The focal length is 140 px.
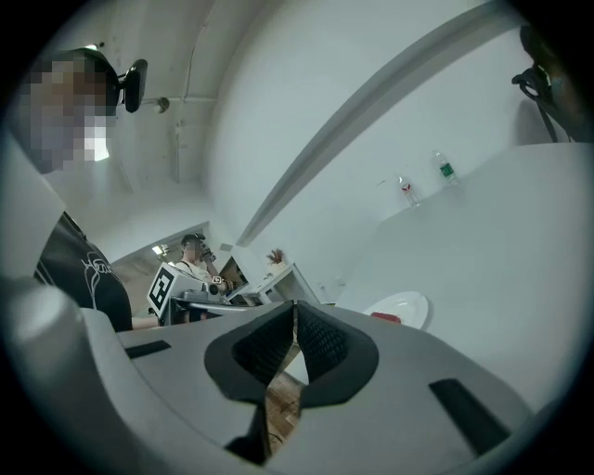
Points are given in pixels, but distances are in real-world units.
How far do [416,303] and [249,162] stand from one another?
5.170ft

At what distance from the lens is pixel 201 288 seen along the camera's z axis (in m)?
0.19

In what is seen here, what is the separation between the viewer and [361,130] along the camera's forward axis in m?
0.73

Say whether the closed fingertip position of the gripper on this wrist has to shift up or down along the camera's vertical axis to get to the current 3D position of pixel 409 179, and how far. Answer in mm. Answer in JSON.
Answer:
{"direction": "up", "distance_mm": 390}

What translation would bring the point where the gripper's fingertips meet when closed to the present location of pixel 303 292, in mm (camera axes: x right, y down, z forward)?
(89, 737, 1738)

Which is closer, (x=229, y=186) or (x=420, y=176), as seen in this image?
(x=420, y=176)

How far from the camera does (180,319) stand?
136mm

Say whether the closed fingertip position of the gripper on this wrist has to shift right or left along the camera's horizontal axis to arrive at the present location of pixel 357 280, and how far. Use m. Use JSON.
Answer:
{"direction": "right", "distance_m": 0.209}

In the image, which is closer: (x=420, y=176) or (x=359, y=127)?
(x=420, y=176)

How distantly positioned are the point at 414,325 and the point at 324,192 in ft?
3.47

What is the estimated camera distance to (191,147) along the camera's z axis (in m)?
1.69

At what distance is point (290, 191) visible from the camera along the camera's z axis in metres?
1.31

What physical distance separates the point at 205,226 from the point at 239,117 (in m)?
1.99

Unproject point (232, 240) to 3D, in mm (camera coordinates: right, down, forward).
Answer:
(-1137, 98, 2347)

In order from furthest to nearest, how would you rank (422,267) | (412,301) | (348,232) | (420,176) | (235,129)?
(235,129) → (348,232) → (420,176) → (422,267) → (412,301)

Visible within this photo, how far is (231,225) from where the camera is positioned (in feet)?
6.96

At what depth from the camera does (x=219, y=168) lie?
1.72 meters

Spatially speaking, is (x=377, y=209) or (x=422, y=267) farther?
(x=377, y=209)

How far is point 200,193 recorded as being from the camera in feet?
7.58

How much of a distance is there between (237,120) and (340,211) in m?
1.41

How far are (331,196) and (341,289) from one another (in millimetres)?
989

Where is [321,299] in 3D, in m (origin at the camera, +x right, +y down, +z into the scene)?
(0.315, 0.824, 1.699)

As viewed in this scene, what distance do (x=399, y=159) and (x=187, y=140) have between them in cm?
258.7

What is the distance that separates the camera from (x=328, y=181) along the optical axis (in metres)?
1.04

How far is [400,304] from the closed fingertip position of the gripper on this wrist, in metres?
0.25

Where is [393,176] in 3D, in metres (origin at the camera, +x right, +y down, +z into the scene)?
(0.601, -0.367, 0.744)

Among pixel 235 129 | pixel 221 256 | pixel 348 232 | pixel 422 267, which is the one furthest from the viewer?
pixel 221 256
